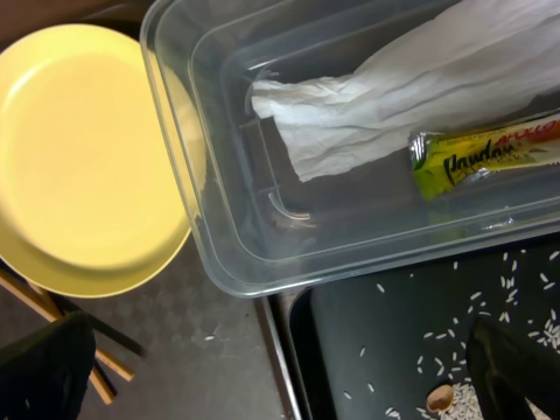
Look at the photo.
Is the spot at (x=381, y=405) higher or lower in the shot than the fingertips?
lower
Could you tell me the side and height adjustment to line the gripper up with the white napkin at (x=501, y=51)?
right by 5.0in / up by 2.5in
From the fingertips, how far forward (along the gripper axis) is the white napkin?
6.2in
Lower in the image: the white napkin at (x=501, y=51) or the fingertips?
the fingertips
